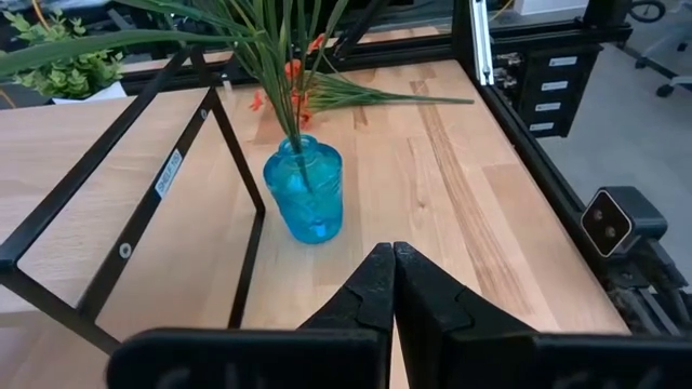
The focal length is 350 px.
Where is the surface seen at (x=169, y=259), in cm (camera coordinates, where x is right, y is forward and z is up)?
(-18.2, 35.1, -6.3)

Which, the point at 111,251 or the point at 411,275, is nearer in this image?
the point at 411,275

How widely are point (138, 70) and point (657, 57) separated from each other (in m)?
3.070

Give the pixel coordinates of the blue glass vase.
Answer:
[306,192]

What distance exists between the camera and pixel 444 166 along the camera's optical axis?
16.26 inches

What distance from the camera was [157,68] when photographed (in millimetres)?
697

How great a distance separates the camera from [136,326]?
0.299m

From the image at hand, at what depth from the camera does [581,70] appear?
2.061ft

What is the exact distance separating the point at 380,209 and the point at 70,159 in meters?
0.263

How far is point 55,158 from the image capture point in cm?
22.8

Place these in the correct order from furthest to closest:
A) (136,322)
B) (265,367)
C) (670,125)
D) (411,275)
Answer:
(670,125)
(136,322)
(411,275)
(265,367)

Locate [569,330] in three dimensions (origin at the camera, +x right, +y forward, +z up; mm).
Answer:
(166, 261, -100)

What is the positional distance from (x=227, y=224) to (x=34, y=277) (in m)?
0.224

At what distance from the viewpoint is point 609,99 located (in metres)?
2.031

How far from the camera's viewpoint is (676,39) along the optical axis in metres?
2.396

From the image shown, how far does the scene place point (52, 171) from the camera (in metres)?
0.217

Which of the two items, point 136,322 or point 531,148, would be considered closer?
point 136,322

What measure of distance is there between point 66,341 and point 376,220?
0.968 feet
